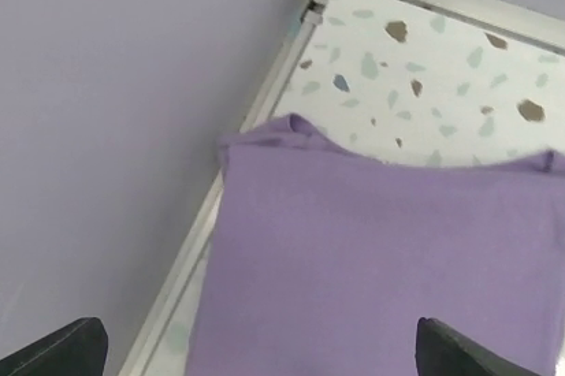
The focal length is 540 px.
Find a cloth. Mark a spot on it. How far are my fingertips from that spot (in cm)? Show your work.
Where the fingertips would meet: at (258, 329), depth ≈ 14.8 cm
Cloth: at (341, 246), depth ≈ 39.1 cm
Forward = object depth - fingertip depth = 39.1 - 14.8 = 24.3 cm
Right of the fingertips ≈ 4.7 cm
Down from the fingertips ≈ -2.0 cm
Total distance = sqrt(forward^2 + right^2 + down^2) = sqrt(24.3^2 + 4.7^2 + (-2.0)^2) = 24.8 cm
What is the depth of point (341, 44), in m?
0.41
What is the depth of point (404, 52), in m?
0.40
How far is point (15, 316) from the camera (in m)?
0.30
